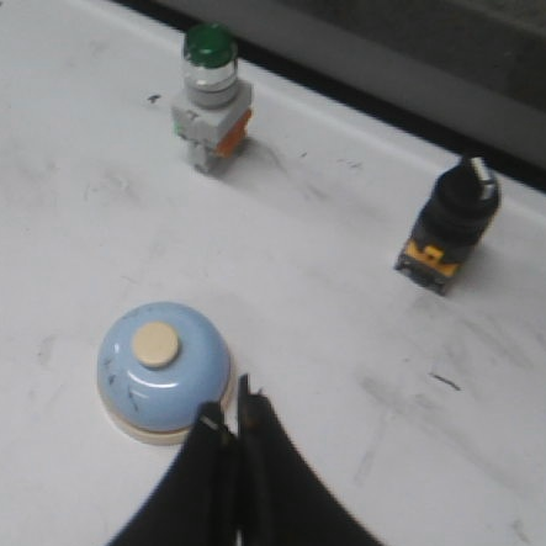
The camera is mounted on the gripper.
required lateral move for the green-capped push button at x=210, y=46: left
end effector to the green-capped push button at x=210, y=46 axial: 207 millimeters
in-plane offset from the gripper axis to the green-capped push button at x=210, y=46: left: 11 millimeters, then up: 74 millimeters
